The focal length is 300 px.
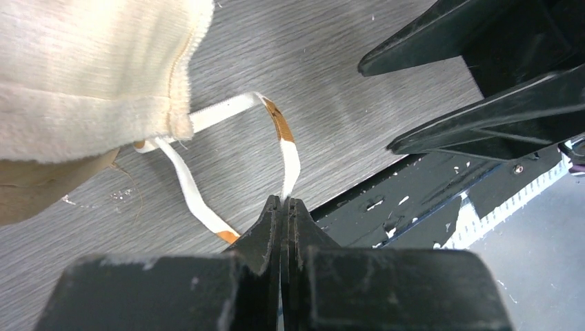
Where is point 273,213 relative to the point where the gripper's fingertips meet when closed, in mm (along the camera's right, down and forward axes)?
(-4, 0, -33)

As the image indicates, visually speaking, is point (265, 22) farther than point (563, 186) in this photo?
No

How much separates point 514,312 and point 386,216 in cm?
26.5

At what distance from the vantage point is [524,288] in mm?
389

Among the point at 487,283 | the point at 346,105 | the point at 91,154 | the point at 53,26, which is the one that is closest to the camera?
the point at 487,283

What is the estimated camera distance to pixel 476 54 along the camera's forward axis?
7.08 inches

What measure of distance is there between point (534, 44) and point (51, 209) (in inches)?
11.79

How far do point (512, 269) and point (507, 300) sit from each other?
0.137ft

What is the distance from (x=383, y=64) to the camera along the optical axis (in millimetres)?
165

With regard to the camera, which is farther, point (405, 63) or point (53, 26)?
point (405, 63)

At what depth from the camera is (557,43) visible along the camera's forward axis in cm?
14.3

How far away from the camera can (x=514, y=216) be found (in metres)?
0.358

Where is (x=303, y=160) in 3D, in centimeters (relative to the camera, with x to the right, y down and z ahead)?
(1.0, -0.5, 25.1)

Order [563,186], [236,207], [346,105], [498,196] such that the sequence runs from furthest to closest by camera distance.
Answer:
[563,186] → [498,196] → [346,105] → [236,207]

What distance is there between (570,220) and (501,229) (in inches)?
5.32

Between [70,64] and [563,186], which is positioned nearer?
[70,64]

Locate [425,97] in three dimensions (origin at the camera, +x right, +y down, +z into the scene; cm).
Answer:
(12.9, -6.6, 28.6)

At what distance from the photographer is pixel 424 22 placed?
0.483 ft

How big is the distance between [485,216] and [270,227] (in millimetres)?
332

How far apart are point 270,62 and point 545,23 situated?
0.537 feet

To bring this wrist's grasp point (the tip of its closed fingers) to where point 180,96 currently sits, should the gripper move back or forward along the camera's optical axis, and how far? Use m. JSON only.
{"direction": "back", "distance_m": 0.033}

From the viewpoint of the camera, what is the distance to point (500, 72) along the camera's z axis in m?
0.170

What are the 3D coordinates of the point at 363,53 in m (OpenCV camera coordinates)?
(0.061, -0.097, 0.255)

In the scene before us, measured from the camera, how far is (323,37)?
24.0 centimetres

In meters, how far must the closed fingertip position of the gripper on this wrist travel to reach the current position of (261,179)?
0.094

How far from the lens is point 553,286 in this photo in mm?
412

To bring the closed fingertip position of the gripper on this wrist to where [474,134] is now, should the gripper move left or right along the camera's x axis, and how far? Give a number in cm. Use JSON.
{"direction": "right", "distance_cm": 9.6}
